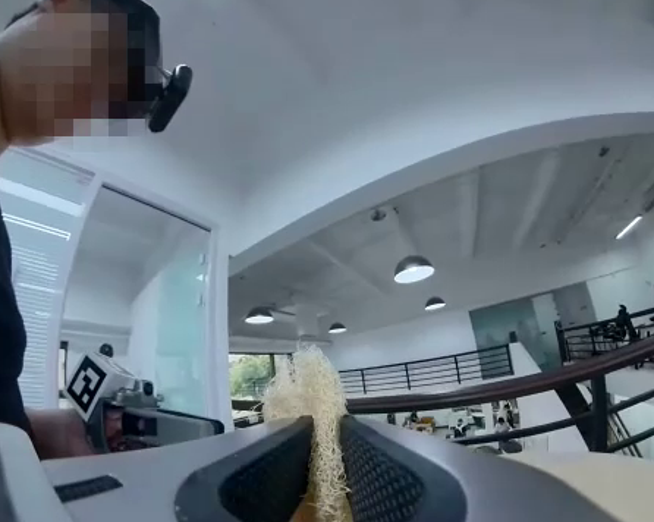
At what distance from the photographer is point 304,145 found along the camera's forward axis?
60.32 inches

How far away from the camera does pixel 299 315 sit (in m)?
3.612

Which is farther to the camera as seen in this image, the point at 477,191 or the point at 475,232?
the point at 475,232

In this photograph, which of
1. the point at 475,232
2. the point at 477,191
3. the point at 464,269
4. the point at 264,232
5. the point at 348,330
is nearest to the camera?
the point at 264,232

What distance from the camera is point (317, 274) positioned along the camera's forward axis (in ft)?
12.608

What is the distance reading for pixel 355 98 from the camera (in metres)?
1.439

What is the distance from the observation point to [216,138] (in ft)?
5.457

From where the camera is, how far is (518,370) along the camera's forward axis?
291.0cm

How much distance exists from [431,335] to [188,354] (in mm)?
4430

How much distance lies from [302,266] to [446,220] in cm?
237.9

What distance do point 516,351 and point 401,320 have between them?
2.421m

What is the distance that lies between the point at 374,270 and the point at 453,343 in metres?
2.263

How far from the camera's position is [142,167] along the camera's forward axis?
3.619 ft

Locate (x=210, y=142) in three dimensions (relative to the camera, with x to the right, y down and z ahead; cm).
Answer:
(-91.7, -97.3, 160.5)

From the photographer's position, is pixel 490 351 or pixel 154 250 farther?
pixel 490 351

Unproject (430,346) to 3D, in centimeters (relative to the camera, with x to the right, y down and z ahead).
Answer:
(218.2, 173.7, 410.4)

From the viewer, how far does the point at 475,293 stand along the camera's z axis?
13.032ft

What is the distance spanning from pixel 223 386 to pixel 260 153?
1825 mm

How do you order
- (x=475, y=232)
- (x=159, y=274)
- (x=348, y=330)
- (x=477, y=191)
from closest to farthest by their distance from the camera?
(x=159, y=274) → (x=477, y=191) → (x=475, y=232) → (x=348, y=330)

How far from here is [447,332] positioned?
4.040 metres

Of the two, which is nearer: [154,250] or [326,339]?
[154,250]

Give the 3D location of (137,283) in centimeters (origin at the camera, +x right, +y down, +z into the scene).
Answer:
(-100.9, 7.9, 96.4)

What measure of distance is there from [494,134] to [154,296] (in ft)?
6.212
